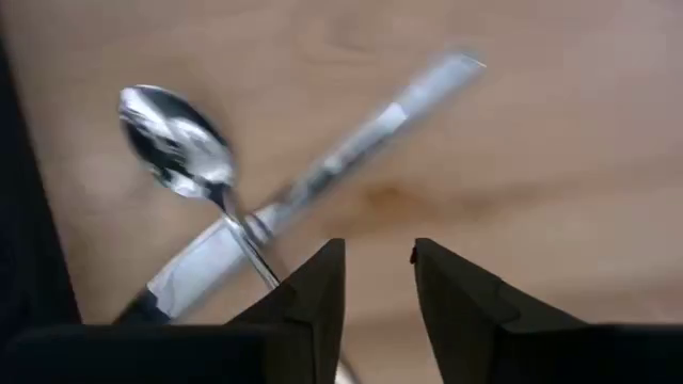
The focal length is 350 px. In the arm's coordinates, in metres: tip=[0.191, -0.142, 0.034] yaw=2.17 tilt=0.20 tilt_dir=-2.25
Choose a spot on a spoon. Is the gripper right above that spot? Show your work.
Spoon: pixel (181, 148)
Where the gripper would land: (373, 223)
Gap right in the picture ≈ -0.084 m
Gap up in the picture ≈ 0.033 m
Picture right, in the arm's axes = (cos(yaw), sin(yaw)) = (cos(2.17), sin(2.17)) = (-0.564, 0.826)
Picture up, in the arm's axes = (-sin(yaw), cos(yaw)) = (-0.826, -0.564)
Move = gap right × picture right + gap up × picture up = -0.084 × (-0.564, 0.826) + 0.033 × (-0.826, -0.564) = (0.020, -0.088) m
Target = tip + move = (0.191, -0.142) + (0.020, -0.088) = (0.211, -0.230) m
Length of the move = √(0.020² + (-0.088)²) = 0.090 m
Lined up (within 0.02 m)? 0.090 ≥ 0.02, so no
